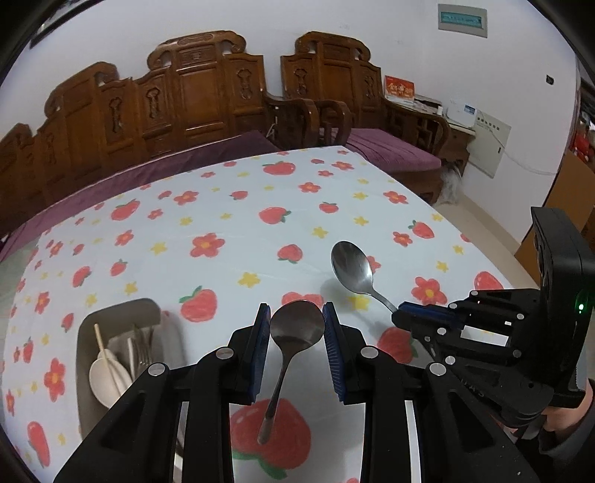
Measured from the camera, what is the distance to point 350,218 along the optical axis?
0.39 meters

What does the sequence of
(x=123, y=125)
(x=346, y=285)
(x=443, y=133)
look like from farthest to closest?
(x=443, y=133)
(x=123, y=125)
(x=346, y=285)

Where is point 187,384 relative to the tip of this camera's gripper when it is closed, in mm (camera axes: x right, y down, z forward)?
(-39, 13, -65)

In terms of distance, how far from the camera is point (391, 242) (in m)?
0.35

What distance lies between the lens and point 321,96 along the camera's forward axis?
1.11 meters

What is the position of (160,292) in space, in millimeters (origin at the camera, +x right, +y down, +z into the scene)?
(-184, 54, 267)

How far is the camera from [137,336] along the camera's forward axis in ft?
0.70

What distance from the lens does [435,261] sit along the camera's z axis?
321 millimetres

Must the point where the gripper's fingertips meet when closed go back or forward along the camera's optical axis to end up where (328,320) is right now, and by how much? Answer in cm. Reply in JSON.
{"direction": "back", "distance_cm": 1.9}

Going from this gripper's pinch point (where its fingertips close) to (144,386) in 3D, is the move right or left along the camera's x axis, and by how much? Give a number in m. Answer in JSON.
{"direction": "left", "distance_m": 0.053}

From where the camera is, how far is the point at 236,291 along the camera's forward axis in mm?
277

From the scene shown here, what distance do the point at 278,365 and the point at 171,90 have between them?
1258mm

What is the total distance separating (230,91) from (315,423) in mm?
1297

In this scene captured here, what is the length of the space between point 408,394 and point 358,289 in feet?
0.42

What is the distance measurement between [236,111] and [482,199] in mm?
1723

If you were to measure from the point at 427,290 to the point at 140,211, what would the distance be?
0.55 meters

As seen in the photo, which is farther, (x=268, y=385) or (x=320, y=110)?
(x=320, y=110)

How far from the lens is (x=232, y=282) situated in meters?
0.29

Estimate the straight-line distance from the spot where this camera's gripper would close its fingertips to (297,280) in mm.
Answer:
162

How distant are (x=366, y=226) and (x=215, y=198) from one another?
292 millimetres

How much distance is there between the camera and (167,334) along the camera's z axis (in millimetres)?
223

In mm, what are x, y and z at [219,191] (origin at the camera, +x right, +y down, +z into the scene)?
(-161, -128, 447)

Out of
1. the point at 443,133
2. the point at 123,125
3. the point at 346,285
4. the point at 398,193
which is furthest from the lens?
the point at 443,133

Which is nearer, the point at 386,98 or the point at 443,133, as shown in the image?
the point at 443,133

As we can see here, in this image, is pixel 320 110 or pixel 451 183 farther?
pixel 451 183

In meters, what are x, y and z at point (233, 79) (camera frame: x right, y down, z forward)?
(-0.327, -0.897, 0.898)

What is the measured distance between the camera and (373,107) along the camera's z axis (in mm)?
1233
